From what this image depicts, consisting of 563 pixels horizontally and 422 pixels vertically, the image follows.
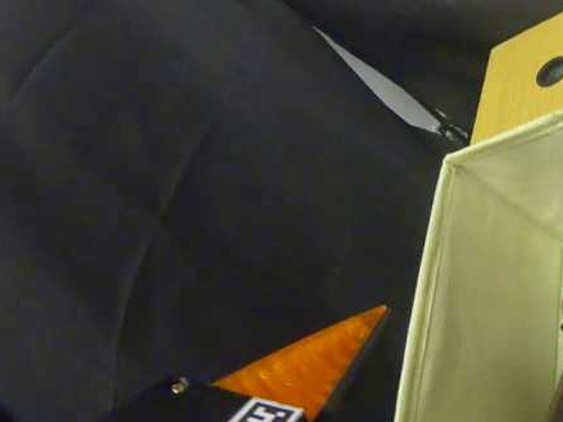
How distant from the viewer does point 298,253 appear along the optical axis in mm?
818

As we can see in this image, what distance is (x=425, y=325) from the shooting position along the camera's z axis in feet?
0.713

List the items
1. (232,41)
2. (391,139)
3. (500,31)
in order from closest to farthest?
(500,31) → (232,41) → (391,139)

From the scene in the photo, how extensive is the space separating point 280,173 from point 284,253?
0.170m

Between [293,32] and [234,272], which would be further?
[293,32]

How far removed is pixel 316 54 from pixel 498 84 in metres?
0.446

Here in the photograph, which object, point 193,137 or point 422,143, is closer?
point 193,137

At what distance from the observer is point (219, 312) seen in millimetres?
742

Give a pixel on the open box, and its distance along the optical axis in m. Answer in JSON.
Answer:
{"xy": [487, 275], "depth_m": 0.254}

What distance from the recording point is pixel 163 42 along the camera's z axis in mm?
743

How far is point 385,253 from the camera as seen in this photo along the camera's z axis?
0.883 m

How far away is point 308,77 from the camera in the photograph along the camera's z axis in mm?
858

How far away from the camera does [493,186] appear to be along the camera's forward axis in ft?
0.873

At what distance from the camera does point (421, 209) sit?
0.928m

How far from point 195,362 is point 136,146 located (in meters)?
0.414

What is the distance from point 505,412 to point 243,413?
227mm

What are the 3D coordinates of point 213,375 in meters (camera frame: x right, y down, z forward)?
(-0.159, 0.326, 0.708)

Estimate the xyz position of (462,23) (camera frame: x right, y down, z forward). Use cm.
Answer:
(31.9, -41.4, 67.8)
